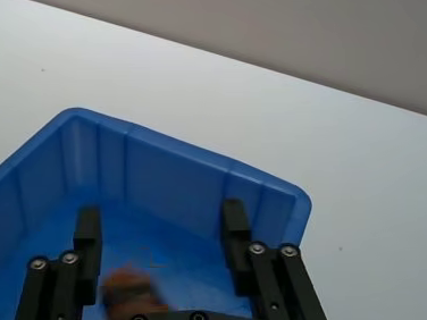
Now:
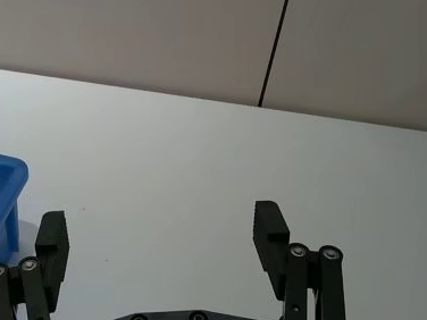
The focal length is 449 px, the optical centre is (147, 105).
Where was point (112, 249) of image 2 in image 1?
[383, 310]
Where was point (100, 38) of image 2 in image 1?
[356, 38]
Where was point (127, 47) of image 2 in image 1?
[389, 53]
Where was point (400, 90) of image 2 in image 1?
out of view
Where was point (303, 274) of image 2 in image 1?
on the gripper
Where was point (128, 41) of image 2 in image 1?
[393, 46]
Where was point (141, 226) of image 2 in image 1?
[417, 288]
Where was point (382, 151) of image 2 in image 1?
out of view
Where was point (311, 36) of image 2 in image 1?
out of view
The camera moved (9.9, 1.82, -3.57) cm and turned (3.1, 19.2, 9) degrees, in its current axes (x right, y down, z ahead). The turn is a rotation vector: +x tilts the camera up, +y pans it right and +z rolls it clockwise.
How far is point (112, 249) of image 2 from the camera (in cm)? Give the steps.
Same point in image 1: (383, 310)
Lens distortion: small
Without the rotation = (383, 310) rotated by (-3.1, -19.2, -9) degrees = (245, 289)
Shift in x = 245 - 112 = 133 px
Pixels from centre = 245 - 147 = 98 px
Depth = (focal length × move right - pixels from centre × move ahead) / shift = (449 × 9.9 - 98 × (-3.57)) / 133 = (4445.1 - (-349.86)) / 133 = 4794.96 / 133 = 36.1 cm
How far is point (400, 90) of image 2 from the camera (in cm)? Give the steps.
Same point in image 1: out of view, so can't triangulate
Depth by eye ≈ 52.5 cm
